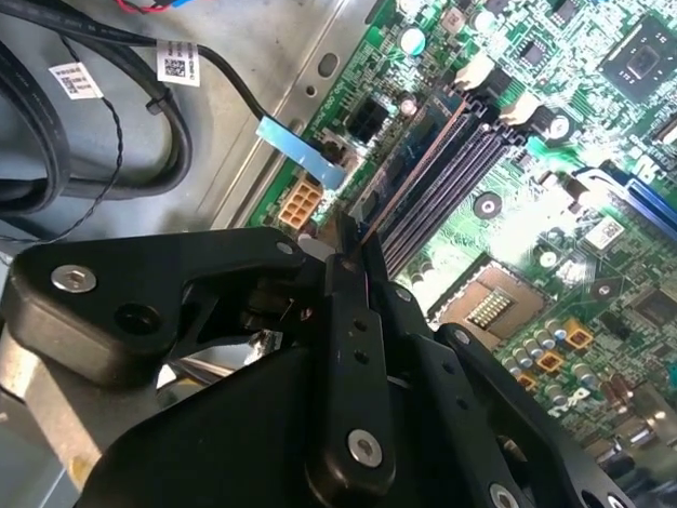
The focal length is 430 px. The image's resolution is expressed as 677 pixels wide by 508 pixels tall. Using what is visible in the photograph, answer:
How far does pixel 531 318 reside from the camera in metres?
0.204

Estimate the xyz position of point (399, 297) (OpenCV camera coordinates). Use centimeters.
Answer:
(1.8, 1.3, 12.3)

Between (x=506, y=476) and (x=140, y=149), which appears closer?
(x=506, y=476)

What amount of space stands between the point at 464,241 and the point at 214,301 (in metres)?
0.124

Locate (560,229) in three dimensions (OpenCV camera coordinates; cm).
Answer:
(9.6, -1.0, 18.4)

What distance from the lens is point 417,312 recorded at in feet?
0.392

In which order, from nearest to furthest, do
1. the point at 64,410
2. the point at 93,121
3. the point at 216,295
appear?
the point at 64,410 → the point at 216,295 → the point at 93,121

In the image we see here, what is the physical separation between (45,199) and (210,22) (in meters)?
0.092

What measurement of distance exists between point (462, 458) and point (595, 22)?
153 millimetres

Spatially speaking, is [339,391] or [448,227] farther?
[448,227]

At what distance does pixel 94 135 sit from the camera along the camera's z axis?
0.585 feet

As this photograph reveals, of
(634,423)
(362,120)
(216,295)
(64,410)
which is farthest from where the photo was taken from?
(634,423)

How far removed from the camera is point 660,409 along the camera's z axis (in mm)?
225

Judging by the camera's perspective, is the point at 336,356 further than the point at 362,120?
No

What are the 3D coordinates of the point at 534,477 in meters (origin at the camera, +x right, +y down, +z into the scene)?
(0.039, 0.044, 0.085)

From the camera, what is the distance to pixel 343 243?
141mm

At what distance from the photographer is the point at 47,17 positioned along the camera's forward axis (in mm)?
129

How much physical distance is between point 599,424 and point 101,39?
303 mm

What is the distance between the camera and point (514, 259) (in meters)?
0.192

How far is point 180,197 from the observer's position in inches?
7.54

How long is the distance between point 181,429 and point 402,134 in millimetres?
132

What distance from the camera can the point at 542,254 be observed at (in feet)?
0.624

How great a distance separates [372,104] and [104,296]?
11.2 centimetres
